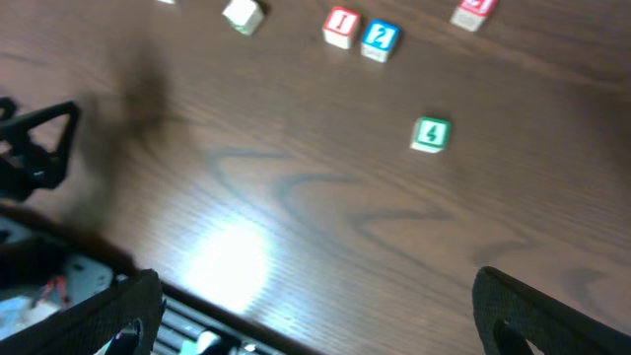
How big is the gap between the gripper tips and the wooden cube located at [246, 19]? It's 36.1 centimeters.
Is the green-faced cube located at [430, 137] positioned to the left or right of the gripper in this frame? The green-faced cube located at [430, 137]? right.
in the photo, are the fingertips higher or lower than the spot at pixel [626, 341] The fingertips are higher in the photo.
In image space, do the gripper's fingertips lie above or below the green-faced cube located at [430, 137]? The gripper's fingertips appear below the green-faced cube located at [430, 137] in the picture.
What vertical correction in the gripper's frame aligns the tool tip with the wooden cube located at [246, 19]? The TCP, moving up or down in gripper coordinates to center on the wooden cube located at [246, 19], needs to go 8.3 centimeters up.
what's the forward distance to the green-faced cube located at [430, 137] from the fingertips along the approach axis 24.9 centimeters more.
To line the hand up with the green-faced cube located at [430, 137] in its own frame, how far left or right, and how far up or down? Shift 12.1 centimeters to the right and 3.1 centimeters down.
